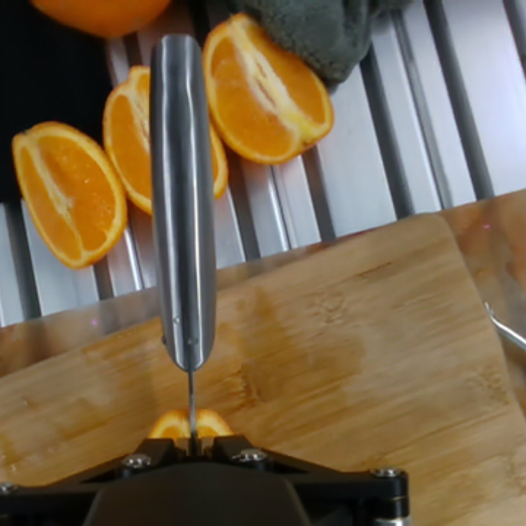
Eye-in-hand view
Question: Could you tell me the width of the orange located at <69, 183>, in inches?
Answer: 1.9 in wide.

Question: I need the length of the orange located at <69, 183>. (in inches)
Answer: It comes to about 2.9 in.

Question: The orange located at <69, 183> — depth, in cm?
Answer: I'd say 32.6 cm.

